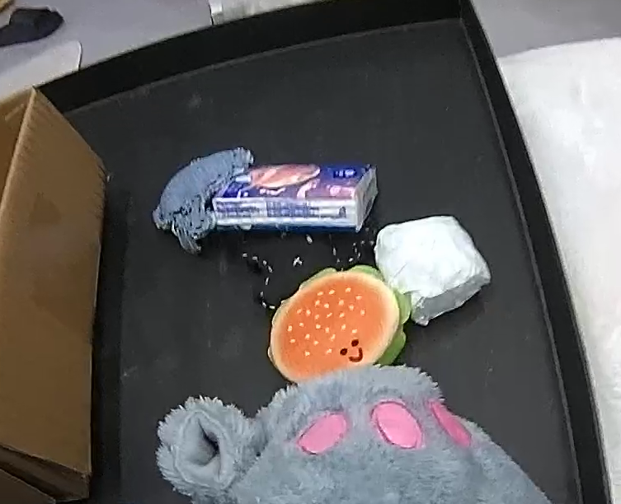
| grey paw slipper in frame | True. |
| the tissue pack depth (millimeters) | 272 |
| burger plush pixel | x=336, y=328 |
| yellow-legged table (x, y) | No yellow-legged table in view. |
| black tray position in the image | x=521, y=167 |
